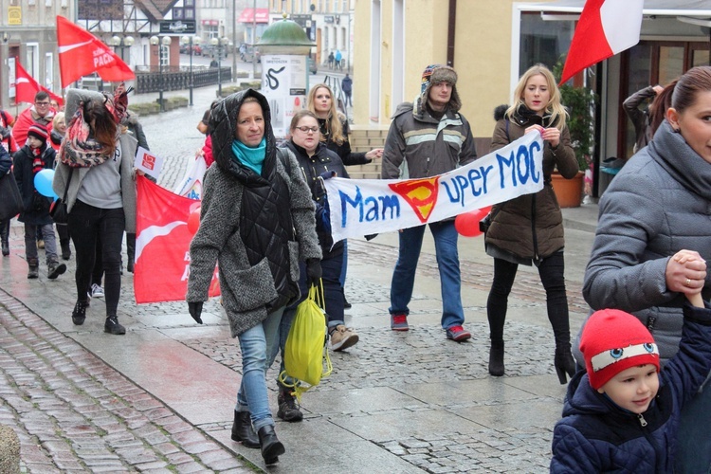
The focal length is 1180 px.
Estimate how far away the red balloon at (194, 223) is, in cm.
921.1
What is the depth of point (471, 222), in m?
8.742
